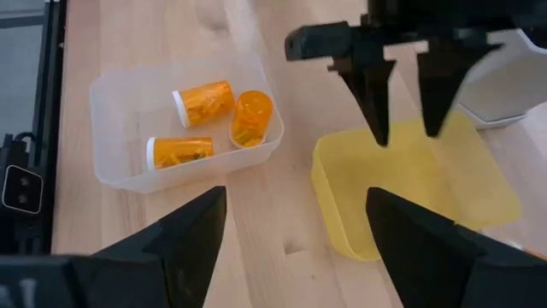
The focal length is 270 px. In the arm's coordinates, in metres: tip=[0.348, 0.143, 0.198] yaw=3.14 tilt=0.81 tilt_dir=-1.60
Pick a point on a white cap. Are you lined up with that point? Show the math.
White cap: pixel (181, 108)
Where the gripper would land, going straight down: (275, 254)
Gap right in the image ≈ -0.112 m
Gap up in the image ≈ 0.157 m
Image right, in the arm's axes = (cos(yaw), sin(yaw)) = (cos(3.14), sin(3.14)) = (-1.000, 0.002)
Image up, in the arm's axes = (-sin(yaw), cos(yaw)) = (-0.002, -1.000)
Move = gap right × image right + gap up × image up = -0.112 × (-1.000, 0.002) + 0.157 × (-0.002, -1.000) = (0.112, -0.157) m
Target = tip + move = (0.348, 0.143) + (0.112, -0.157) = (0.460, -0.014) m
Distance to move = √(0.112² + (-0.157)²) = 0.193 m
Lined up (within 0.02 m)? 0.193 ≥ 0.02, so no
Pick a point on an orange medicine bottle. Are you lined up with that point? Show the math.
Orange medicine bottle: pixel (255, 105)
Where the gripper would land, going straight down: (275, 254)
Gap right in the image ≈ -0.024 m
Gap up in the image ≈ 0.145 m
Image right, in the arm's axes = (cos(yaw), sin(yaw)) = (cos(3.14), sin(3.14)) = (-1.000, 0.002)
Image up, in the arm's axes = (-sin(yaw), cos(yaw)) = (-0.002, -1.000)
Move = gap right × image right + gap up × image up = -0.024 × (-1.000, 0.002) + 0.145 × (-0.002, -1.000) = (0.024, -0.145) m
Target = tip + move = (0.348, 0.143) + (0.024, -0.145) = (0.372, -0.002) m
Distance to move = √(0.024² + (-0.145)²) = 0.147 m
Lined up (within 0.02 m)? 0.147 ≥ 0.02, so no
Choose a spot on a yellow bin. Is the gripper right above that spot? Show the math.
Yellow bin: pixel (441, 172)
Where the gripper would land, going straight down: (275, 254)
Gap right in the image ≈ 0.211 m
Gap up in the image ≈ 0.097 m
Image right, in the arm's axes = (cos(yaw), sin(yaw)) = (cos(3.14), sin(3.14)) = (-1.000, 0.002)
Image up, in the arm's axes = (-sin(yaw), cos(yaw)) = (-0.002, -1.000)
Move = gap right × image right + gap up × image up = 0.211 × (-1.000, 0.002) + 0.097 × (-0.002, -1.000) = (-0.211, -0.097) m
Target = tip + move = (0.348, 0.143) + (-0.211, -0.097) = (0.137, 0.046) m
Distance to move = √((-0.211)² + (-0.097)²) = 0.232 m
Lined up (within 0.02 m)? 0.232 ≥ 0.02, so no
